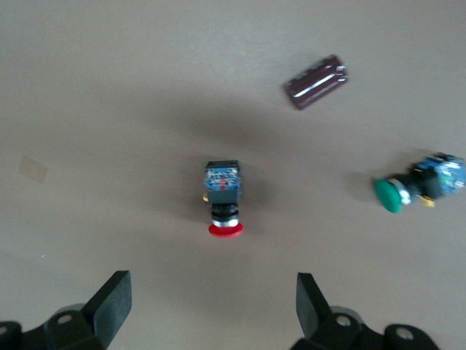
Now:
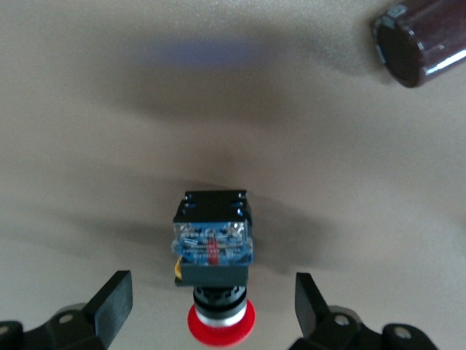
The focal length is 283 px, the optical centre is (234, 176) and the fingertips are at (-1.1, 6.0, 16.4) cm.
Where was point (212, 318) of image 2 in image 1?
[221, 221]
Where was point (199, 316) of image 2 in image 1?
[214, 222]
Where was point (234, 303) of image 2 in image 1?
[232, 214]
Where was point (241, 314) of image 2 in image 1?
[235, 223]
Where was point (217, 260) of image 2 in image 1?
[224, 187]
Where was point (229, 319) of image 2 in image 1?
[229, 222]
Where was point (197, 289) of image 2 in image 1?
[214, 206]
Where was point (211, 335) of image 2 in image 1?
[220, 232]
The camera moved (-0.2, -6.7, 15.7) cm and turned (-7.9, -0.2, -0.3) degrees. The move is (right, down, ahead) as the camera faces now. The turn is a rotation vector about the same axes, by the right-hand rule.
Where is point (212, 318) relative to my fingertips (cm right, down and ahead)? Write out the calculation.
Same point in image 1: (221, 221)
Lens distortion: small
Corrected for the turn = (221, 221) rotated by (7.9, 0.2, 0.3) degrees = (222, 182)
Parallax in y = 182 - 318 = -136 px
Pixels from centre = 182 - 176 = 6 px
Depth = (focal length * move down - pixels from centre * move ahead) / parallax = (283 * (-6.7) - 6 * 15.7) / (-136) = (-1896.1 - 94.2) / (-136) = -1990.3 / (-136) = 14.6 cm
Right of the camera = (x - centre x) * depth / focal length = (212 - 234) * 14.6 / 283 = -1.1 cm
Down from the camera = (y - centre y) * depth / focal length = (318 - 176) * 14.6 / 283 = 7.3 cm
From the fingertips = (right, down, depth) - fingertips = (-1.1, 7.3, 14.6) - (-1.1, 6.0, 16.4) = (0.0, 1.3, -1.8) cm
Between the fingers? maybe
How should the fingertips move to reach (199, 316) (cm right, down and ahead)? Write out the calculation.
Same point in image 1: (214, 222)
Lens distortion: small
Corrected for the turn = (214, 222) rotated by (7.9, 0.2, 0.3) degrees = (215, 182)
Parallax in y = 182 - 316 = -134 px
Pixels from centre = 182 - 176 = 6 px
Depth = (focal length * move down - pixels from centre * move ahead) / parallax = (283 * (-6.7) - 6 * 15.7) / (-134) = (-1896.1 - 94.2) / (-134) = -1990.3 / (-134) = 14.9 cm
Right of the camera = (x - centre x) * depth / focal length = (199 - 234) * 14.9 / 283 = -1.8 cm
Down from the camera = (y - centre y) * depth / focal length = (316 - 176) * 14.9 / 283 = 7.4 cm
From the fingertips = (right, down, depth) - fingertips = (-1.8, 7.4, 14.9) - (-1.1, 6.0, 16.4) = (-0.7, 1.4, -1.5) cm
Between the fingers? maybe
